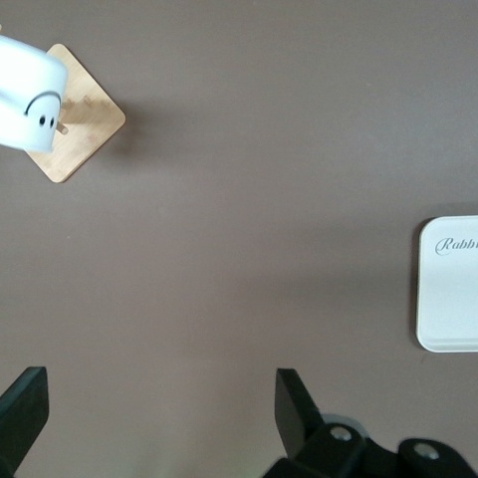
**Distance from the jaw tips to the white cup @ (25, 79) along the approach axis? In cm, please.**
Around 19.0cm forward.

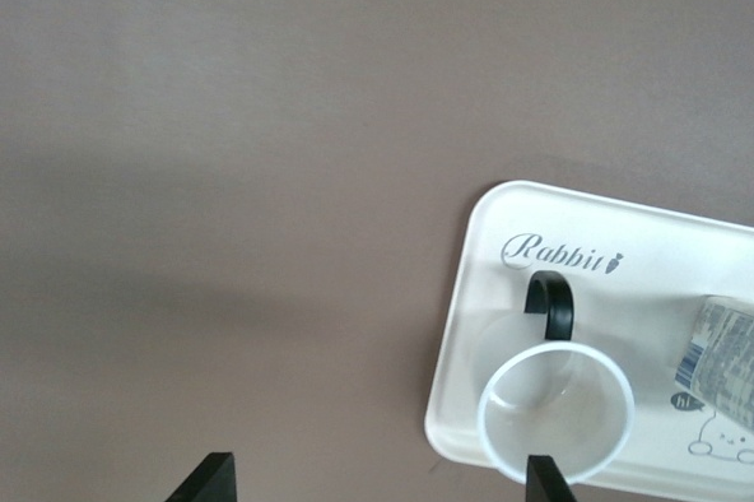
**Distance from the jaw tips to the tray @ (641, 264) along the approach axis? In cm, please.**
Around 20.5cm forward.

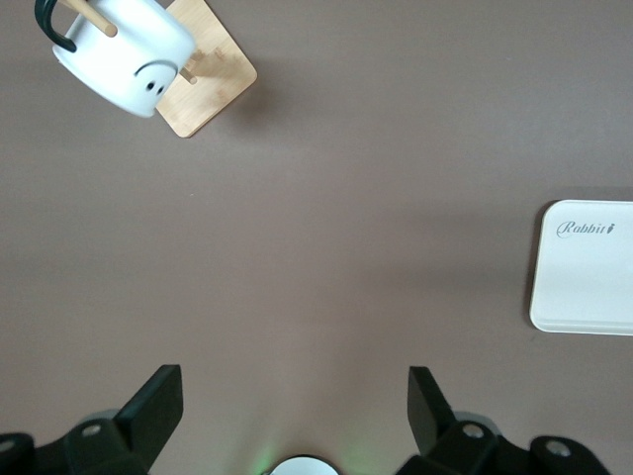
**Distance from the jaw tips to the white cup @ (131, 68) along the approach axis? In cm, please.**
Around 17.4cm forward.

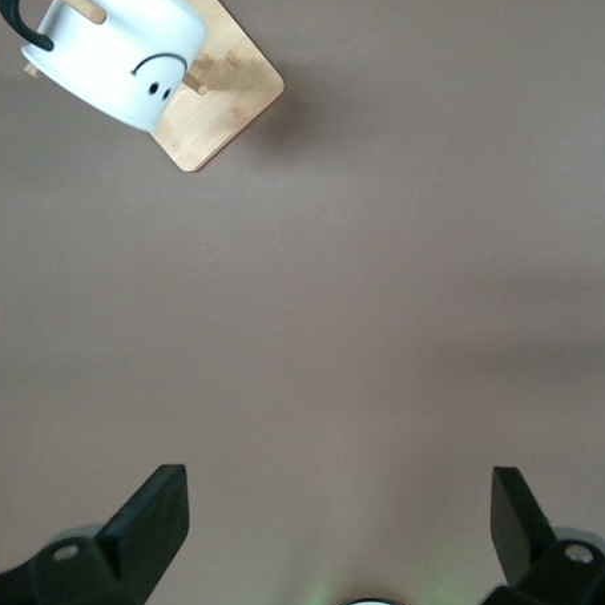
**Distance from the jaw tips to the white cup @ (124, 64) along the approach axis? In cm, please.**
Around 17.8cm forward.

